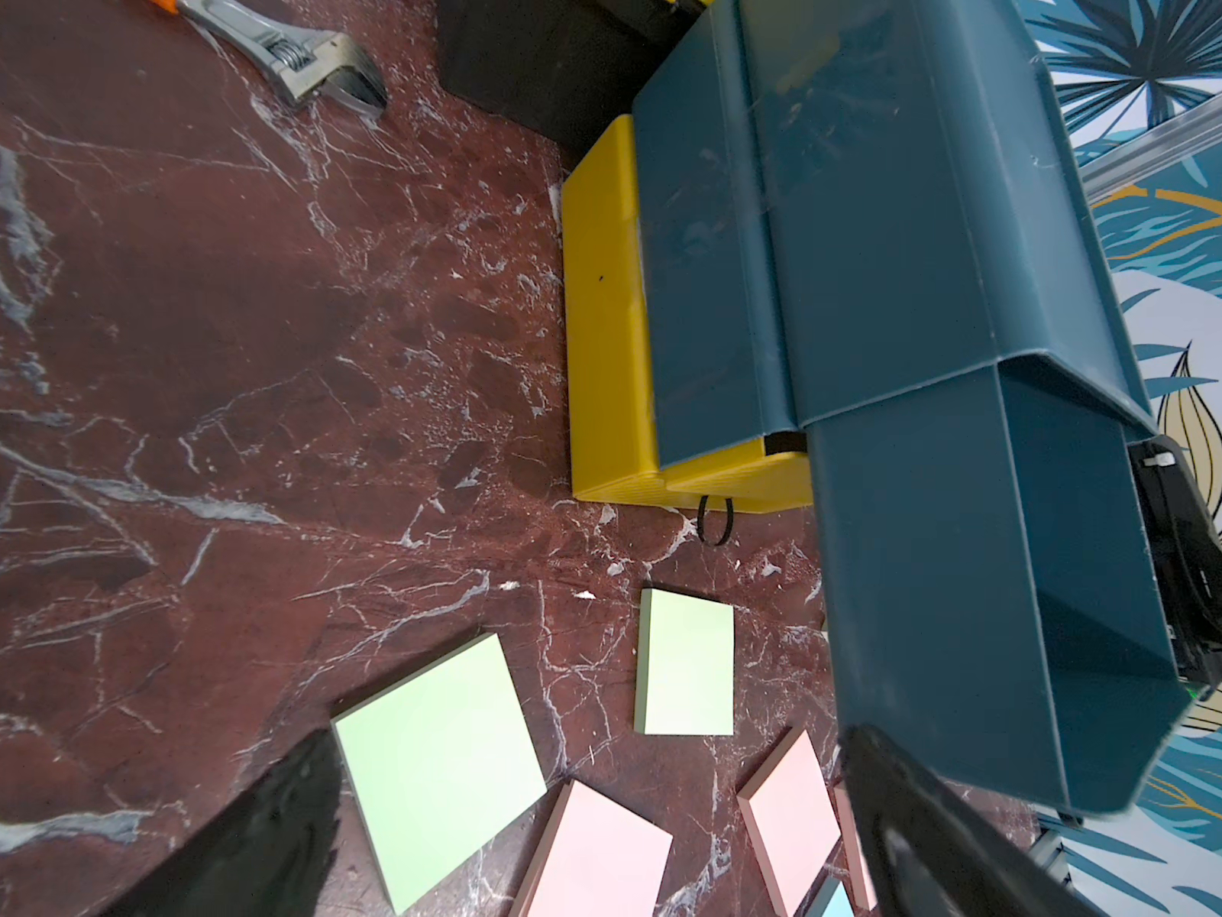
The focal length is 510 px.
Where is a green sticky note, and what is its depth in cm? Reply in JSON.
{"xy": [438, 743], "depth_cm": 23.0}
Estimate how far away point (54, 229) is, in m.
0.197
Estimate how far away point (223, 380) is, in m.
0.219
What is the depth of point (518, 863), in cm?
24.9
